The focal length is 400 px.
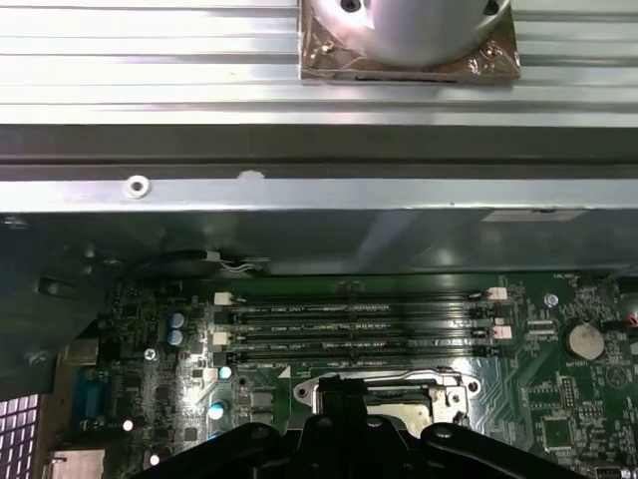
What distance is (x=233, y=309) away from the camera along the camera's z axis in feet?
0.708

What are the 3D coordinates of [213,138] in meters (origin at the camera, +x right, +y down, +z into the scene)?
(-0.022, -0.022, 0.083)

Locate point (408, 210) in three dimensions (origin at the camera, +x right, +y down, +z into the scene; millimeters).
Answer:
(19, -7, 84)

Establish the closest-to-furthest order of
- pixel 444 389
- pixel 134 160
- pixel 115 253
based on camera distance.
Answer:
pixel 134 160 → pixel 115 253 → pixel 444 389

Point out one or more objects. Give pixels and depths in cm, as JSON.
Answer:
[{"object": "socket", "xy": [418, 394], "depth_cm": 21.3}]

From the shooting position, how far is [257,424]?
113 mm

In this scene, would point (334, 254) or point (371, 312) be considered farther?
point (371, 312)

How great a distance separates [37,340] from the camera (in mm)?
145

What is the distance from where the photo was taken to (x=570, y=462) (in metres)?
0.213

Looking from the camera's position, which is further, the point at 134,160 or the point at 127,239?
the point at 127,239

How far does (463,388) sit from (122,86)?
29.2 cm

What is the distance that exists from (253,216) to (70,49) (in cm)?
28.2

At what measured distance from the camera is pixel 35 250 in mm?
129

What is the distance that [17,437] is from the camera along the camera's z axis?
16.3 cm

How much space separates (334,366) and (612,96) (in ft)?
0.937

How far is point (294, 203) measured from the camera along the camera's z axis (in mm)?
82

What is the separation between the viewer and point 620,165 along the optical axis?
86mm

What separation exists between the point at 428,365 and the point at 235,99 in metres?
0.216
